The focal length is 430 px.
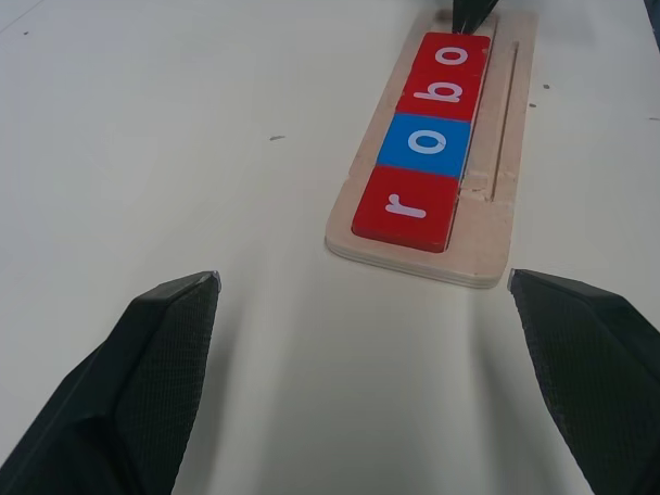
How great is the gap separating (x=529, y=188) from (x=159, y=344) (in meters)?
0.138

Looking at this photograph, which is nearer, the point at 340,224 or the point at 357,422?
the point at 357,422

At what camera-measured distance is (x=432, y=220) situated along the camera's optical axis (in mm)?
138

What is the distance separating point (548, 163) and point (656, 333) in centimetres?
11.2

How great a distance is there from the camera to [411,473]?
0.105m

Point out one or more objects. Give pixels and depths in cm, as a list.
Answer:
- long pale wooden tray (509, 147): 16.3 cm

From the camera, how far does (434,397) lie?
0.380 ft

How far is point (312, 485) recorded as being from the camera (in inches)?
4.15

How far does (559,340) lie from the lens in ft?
0.271

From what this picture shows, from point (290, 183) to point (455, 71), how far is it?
0.297 feet

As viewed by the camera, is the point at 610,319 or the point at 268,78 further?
the point at 268,78

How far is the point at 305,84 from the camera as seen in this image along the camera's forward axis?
207 millimetres

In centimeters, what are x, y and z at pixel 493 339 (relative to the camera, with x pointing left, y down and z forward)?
(-4.7, 2.7, 12.4)

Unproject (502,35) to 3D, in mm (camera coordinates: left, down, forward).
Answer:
(-85, -105, 210)

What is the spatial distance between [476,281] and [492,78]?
0.349 feet

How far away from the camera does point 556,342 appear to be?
8.3 cm

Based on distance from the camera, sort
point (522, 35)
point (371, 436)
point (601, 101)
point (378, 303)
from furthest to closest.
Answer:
point (522, 35)
point (601, 101)
point (378, 303)
point (371, 436)

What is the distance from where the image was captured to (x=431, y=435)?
110 mm
